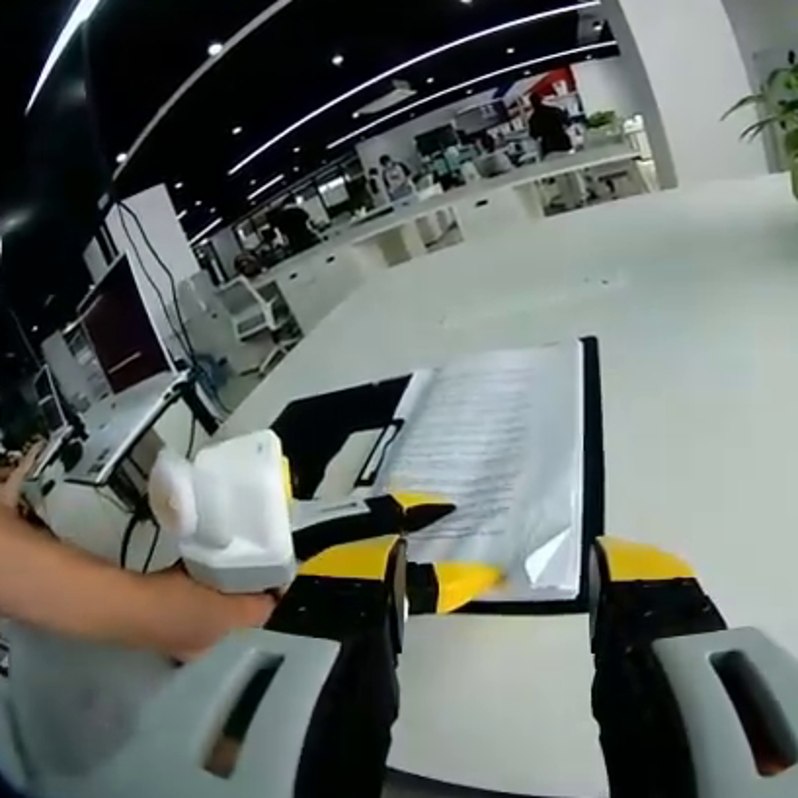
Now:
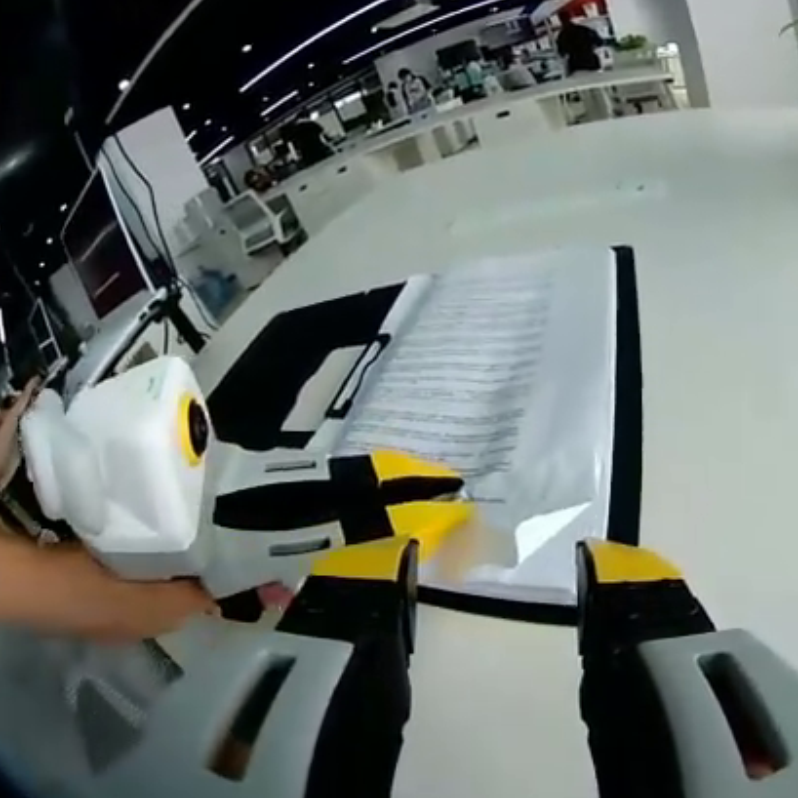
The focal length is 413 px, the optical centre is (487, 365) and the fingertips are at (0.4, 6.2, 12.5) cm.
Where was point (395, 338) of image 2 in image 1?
[408, 422]
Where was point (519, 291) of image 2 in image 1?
[508, 382]
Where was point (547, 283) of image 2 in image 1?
[529, 374]
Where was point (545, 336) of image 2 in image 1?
[530, 417]
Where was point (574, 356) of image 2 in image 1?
[553, 430]
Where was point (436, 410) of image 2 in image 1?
[448, 477]
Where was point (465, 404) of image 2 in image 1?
[471, 471]
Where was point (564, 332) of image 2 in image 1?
[545, 413]
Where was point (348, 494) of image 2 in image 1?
[383, 523]
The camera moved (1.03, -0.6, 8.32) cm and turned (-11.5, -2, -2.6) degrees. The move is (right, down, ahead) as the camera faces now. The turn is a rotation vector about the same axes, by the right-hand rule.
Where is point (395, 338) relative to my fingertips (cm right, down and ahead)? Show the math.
In image 1: (408, 422)
Lens distortion: small
Corrected for the turn = (408, 422) rotated by (11.5, 2, 2.6) degrees = (423, 335)
Parallax in x = 423 - 395 = 28 px
Pixels from centre = 423 - 487 = -64 px
Depth = (focal length · move right - pixels from centre · move ahead) / parallax = (413 · 1.03 - (-64) · 8.32) / 28 = (425.39 - (-532.48)) / 28 = 957.87 / 28 = 34.2 cm
Right of the camera ≈ -7.8 cm
Down from the camera ≈ -2.3 cm
From the fingertips = (right, down, depth) - fingertips = (-7.8, -2.3, 34.2) - (0.4, 6.2, 12.5) = (-8.2, -8.5, 21.7) cm
Would the fingertips close on that exact spot? no
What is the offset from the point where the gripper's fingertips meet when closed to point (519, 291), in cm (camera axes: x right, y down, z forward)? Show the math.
In image 1: (508, 382)
Lens distortion: small
Corrected for the turn = (508, 382) rotated by (11.5, 2, 2.6) degrees = (524, 300)
Parallax in y = 300 - 291 = 9 px, too small to triangulate
Depth by eye ≈ 33.8 cm
Right of the camera ≈ 2.7 cm
Down from the camera ≈ -6.2 cm
From the fingertips = (right, down, depth) - fingertips = (2.7, -6.2, 33.8) - (0.4, 6.2, 12.5) = (2.3, -12.4, 21.3) cm
Would the fingertips close on that exact spot? no
